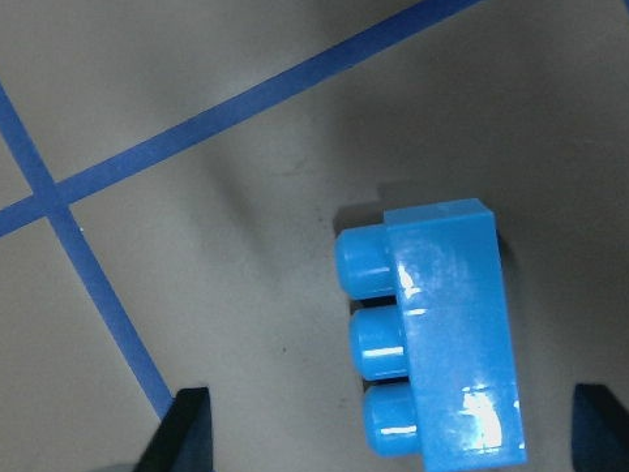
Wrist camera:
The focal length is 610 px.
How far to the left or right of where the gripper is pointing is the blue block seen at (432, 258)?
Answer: 1.5 centimetres to the right, more or less.
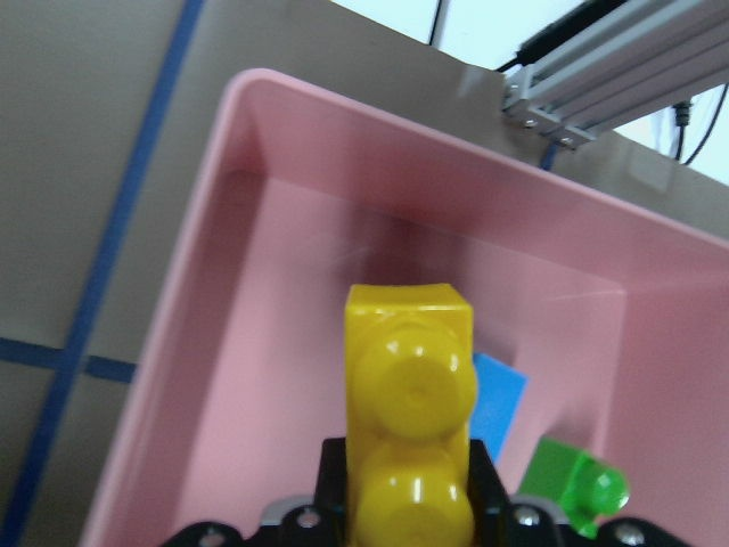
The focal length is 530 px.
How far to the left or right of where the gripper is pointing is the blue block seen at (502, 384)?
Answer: 6.3 centimetres to the right, more or less.
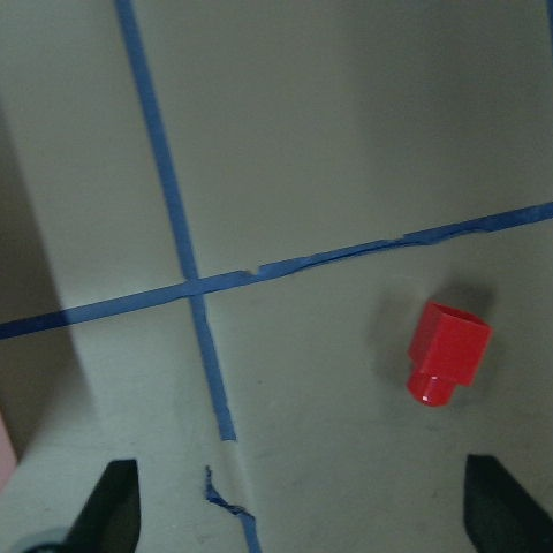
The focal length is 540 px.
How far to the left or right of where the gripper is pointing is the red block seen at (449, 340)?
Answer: 9.5 centimetres to the right, more or less.
